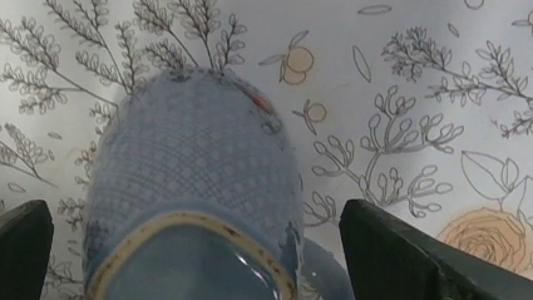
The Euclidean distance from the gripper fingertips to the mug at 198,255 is 3.5 centimetres.
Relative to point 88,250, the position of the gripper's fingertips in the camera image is higher.
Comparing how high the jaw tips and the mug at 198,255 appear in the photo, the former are higher.
